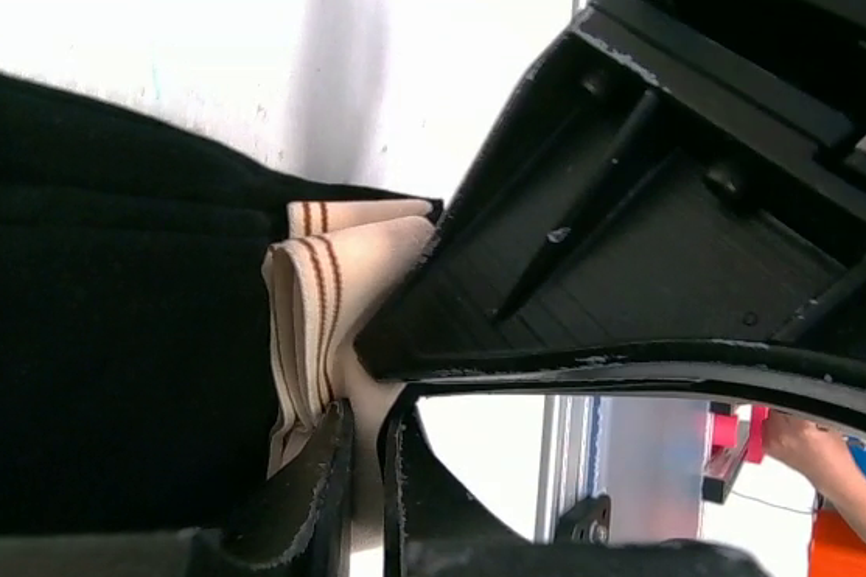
> What's the straight-line gap from fingertip to the black underwear at (x=90, y=325) (cm)? Leave out the unit.
7
